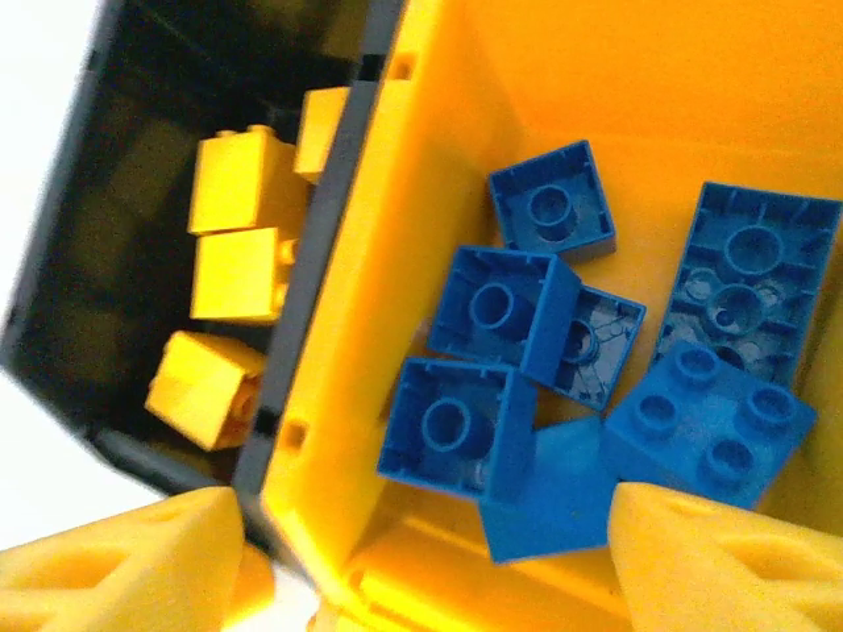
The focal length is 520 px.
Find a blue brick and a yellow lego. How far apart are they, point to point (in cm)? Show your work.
Blue brick: at (548, 198), depth ≈ 15.5 cm
Yellow lego: at (246, 187), depth ≈ 19.4 cm
Difference in the image plane ≈ 10.4 cm
Depth difference = 19.4 − 15.5 = 3.9 cm
Total distance = √(difference in the image plane² + depth difference²) = √(10.4² + 3.9²) = 11.1 cm
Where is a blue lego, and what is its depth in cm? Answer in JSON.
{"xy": [759, 244], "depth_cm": 13.3}
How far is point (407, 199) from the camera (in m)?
0.128
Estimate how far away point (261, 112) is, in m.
0.227
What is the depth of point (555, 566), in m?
0.151
